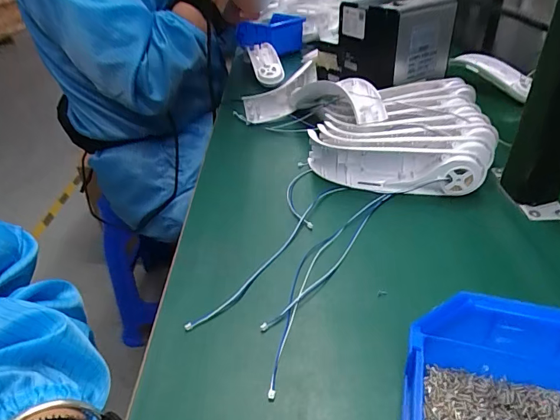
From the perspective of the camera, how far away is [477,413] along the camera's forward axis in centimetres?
24.3

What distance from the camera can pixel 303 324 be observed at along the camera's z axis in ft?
1.03

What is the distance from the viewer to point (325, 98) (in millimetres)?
567

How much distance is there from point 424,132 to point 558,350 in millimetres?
285

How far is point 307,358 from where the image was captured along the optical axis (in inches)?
11.37

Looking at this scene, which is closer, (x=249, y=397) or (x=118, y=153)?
(x=249, y=397)

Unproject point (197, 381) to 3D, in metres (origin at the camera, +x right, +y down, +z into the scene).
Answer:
(-0.058, 0.120, 0.284)

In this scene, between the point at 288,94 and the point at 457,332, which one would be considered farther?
the point at 288,94

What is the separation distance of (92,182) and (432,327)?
0.83 meters

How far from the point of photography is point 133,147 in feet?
2.51

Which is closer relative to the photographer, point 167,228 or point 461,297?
point 461,297

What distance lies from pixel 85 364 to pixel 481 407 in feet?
0.78

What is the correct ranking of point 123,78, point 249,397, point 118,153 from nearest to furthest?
point 249,397
point 123,78
point 118,153

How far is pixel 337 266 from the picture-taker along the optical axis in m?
0.36

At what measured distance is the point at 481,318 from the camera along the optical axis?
0.775ft

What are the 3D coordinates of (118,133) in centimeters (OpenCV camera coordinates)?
(-29.6, -14.0, 74.6)

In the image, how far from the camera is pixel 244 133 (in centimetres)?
62.4

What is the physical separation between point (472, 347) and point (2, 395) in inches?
10.26

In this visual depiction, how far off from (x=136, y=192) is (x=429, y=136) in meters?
0.57

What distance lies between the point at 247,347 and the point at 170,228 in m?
0.56

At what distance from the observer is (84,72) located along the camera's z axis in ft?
2.07

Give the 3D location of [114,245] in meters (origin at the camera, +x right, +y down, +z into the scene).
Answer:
(-0.396, 0.084, 0.974)

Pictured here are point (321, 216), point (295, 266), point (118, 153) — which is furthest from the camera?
point (118, 153)
